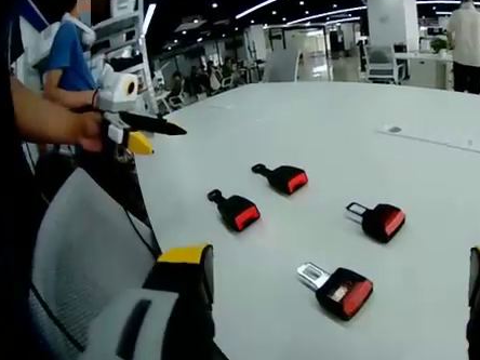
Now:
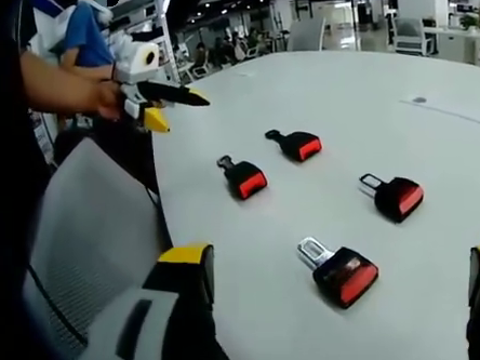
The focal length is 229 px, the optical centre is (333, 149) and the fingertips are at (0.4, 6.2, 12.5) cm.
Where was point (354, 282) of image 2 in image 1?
[352, 297]
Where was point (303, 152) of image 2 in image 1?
[291, 185]
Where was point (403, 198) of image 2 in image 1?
[387, 222]
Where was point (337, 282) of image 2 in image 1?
[338, 297]
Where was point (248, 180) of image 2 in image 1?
[242, 212]
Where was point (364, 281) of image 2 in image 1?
[362, 295]
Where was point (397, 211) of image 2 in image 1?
[383, 233]
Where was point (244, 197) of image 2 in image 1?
[240, 229]
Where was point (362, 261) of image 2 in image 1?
[358, 277]
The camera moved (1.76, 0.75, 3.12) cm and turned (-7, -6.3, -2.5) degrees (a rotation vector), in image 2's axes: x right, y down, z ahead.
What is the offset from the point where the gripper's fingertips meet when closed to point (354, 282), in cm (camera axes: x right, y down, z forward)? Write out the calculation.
Match in image 1: (352, 297)
Lens distortion: too large to triangulate
Depth by eye ≈ 17.7 cm
Right of the camera ≈ 1.8 cm
Down from the camera ≈ 11.8 cm
From the fingertips = (right, down, depth) - fingertips = (1.8, 11.8, 17.7) - (0.4, 6.2, 12.5) = (1.4, 5.6, 5.2) cm
Between the fingers? no
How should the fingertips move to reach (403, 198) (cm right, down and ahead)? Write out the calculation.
Match in image 1: (387, 222)
Lens distortion: small
Without the rotation = (387, 222) rotated by (7, 6.3, 2.5) degrees = (410, 197)
Shift in x = 410 - 403 = 7 px, too small to triangulate
Depth by eye ≈ 25.0 cm
Right of the camera ≈ 8.0 cm
Down from the camera ≈ 5.7 cm
From the fingertips = (right, down, depth) - fingertips = (8.0, 5.7, 25.0) - (0.4, 6.2, 12.5) = (7.6, -0.5, 12.5) cm
Between the fingers? no
